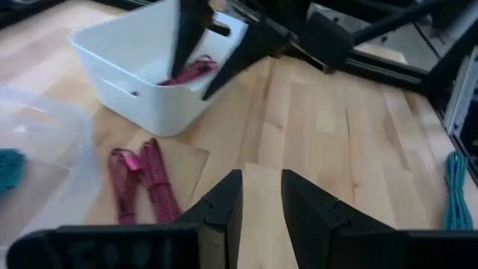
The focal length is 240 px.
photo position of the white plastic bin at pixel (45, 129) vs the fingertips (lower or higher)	higher
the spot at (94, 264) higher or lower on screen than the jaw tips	lower
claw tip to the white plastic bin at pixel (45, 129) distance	0.274 m
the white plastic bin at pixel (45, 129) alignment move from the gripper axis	left by 0.226 m and down by 0.027 m
